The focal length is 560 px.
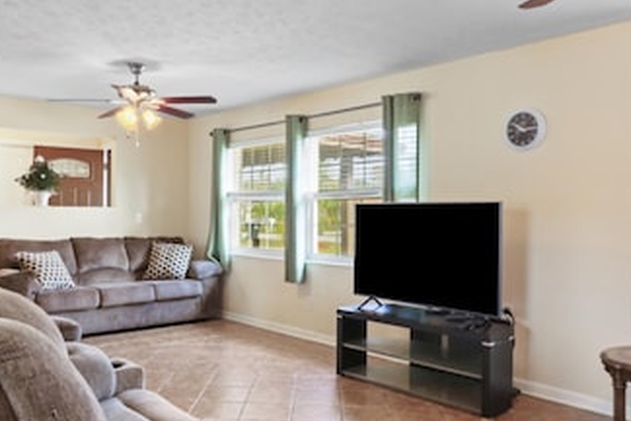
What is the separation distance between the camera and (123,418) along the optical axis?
227 cm

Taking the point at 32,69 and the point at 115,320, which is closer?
the point at 32,69

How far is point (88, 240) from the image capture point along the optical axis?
608cm

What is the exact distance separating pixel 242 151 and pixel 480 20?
3.57 metres

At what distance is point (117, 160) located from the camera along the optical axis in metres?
6.65

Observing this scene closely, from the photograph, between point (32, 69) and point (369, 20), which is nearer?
point (369, 20)

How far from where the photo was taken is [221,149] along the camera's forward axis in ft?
21.1

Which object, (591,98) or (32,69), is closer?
(591,98)

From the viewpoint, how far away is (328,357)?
4847mm

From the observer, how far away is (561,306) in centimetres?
381

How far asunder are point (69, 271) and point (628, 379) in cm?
505

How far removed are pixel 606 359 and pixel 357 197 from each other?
2.63 meters

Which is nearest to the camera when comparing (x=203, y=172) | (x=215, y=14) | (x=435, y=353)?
(x=215, y=14)

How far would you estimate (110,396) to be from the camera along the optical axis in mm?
2519

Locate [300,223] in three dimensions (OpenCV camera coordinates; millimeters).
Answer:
(-150, 123, 5427)

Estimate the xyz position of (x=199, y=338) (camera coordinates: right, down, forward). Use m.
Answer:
(-1.14, 1.25, 5.47)

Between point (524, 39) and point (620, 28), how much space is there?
567 millimetres

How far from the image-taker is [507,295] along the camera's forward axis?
4.08 metres

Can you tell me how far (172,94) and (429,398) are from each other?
3.63 meters

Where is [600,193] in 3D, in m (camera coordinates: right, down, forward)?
(1.80, -0.10, 3.62)

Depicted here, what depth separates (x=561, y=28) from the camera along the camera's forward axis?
11.9 feet

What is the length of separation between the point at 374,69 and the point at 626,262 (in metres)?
2.33

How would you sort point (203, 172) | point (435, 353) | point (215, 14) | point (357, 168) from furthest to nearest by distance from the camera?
point (203, 172) → point (357, 168) → point (435, 353) → point (215, 14)
